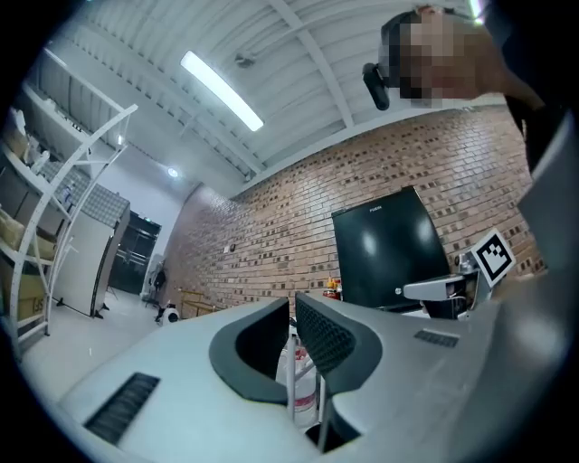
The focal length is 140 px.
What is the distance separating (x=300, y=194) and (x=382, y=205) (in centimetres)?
97.4

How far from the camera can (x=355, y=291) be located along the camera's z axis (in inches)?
18.23

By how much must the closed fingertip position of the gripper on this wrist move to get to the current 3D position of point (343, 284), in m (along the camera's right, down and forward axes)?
(0.200, 0.168, 0.395)

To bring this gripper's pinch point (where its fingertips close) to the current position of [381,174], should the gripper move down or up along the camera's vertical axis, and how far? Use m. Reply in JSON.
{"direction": "up", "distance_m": 0.514}

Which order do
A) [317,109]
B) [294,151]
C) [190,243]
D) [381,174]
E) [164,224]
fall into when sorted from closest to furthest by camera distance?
[381,174] → [317,109] → [294,151] → [190,243] → [164,224]

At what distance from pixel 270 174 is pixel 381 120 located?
5.389 feet

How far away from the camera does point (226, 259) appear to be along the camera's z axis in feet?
5.462

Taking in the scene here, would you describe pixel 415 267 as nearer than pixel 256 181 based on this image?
Yes

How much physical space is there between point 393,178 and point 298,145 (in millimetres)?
1530

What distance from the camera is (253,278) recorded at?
4.196 ft

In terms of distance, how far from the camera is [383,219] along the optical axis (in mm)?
500

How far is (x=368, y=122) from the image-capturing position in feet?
4.310

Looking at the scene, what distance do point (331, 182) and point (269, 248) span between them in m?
0.893

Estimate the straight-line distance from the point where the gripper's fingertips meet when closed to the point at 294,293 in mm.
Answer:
993

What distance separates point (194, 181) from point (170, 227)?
1.986 meters

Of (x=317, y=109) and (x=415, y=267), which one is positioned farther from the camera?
(x=317, y=109)

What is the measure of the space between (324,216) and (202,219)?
2.921 metres

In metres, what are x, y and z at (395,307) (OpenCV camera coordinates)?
(0.346, 0.259, 0.351)

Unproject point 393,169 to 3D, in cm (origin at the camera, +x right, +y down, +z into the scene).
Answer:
(86.8, -50.5, 94.4)

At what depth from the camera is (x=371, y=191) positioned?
995 millimetres

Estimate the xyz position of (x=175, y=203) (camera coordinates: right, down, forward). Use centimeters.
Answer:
(-451.6, -98.0, 432.8)

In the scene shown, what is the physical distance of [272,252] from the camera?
128.7cm

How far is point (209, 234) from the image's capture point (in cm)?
227.2

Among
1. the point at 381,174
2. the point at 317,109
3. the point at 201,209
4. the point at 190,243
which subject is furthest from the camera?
the point at 201,209

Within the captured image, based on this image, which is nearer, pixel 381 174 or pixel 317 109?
pixel 381 174

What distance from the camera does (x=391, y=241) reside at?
17.75 inches

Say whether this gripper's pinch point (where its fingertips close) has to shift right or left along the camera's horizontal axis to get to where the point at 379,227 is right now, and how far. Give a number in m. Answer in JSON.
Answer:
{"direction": "right", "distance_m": 0.349}
